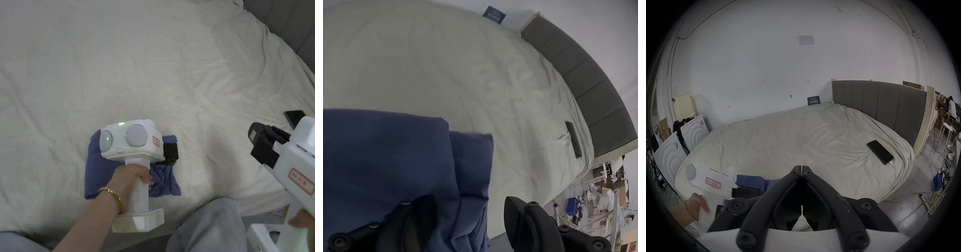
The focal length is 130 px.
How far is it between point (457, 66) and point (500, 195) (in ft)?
0.793

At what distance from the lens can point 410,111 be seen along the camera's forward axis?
0.144m

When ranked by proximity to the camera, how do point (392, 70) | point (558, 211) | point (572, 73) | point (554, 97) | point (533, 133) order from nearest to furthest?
point (392, 70)
point (533, 133)
point (554, 97)
point (572, 73)
point (558, 211)

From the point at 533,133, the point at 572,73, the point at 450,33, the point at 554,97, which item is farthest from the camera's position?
the point at 572,73

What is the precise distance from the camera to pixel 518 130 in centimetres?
23.8

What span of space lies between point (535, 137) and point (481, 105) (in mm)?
140

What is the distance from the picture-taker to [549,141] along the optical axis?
0.959ft

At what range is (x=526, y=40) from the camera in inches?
33.22

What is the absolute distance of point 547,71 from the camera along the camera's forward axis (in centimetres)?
58.0

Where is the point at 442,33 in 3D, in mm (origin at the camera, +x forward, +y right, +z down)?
(274, -97, -253)

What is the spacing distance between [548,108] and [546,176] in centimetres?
23.3

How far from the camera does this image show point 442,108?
17.2cm

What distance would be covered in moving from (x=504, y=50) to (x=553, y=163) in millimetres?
410

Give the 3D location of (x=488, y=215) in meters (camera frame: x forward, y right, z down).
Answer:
(0.134, 0.013, 0.115)

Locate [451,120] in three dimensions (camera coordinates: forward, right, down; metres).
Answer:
(0.170, -0.040, -0.008)

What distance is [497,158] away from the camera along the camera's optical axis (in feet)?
0.596

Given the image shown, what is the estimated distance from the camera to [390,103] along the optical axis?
0.435 feet

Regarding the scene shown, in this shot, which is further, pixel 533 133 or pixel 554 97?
pixel 554 97

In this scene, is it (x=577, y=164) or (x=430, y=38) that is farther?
(x=577, y=164)

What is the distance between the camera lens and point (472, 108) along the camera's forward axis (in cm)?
20.2

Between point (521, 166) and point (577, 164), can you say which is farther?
point (577, 164)

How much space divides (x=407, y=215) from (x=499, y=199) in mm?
127

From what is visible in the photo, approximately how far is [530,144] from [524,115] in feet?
0.229
